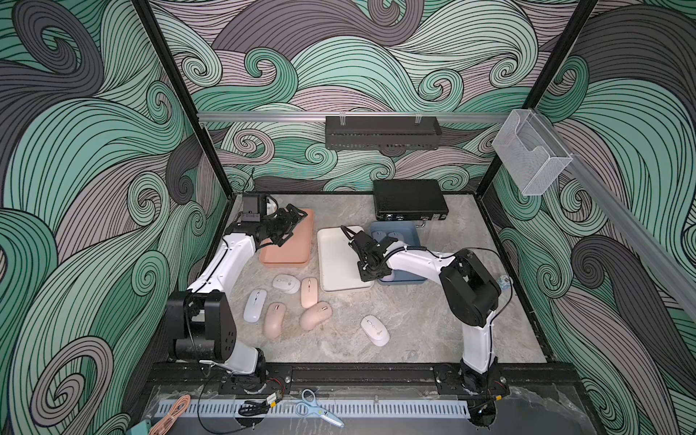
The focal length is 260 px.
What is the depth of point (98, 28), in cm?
61.2
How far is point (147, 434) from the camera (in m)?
0.65
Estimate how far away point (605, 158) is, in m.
0.68
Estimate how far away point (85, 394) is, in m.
0.58
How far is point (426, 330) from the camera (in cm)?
84.6
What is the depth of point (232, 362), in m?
0.53
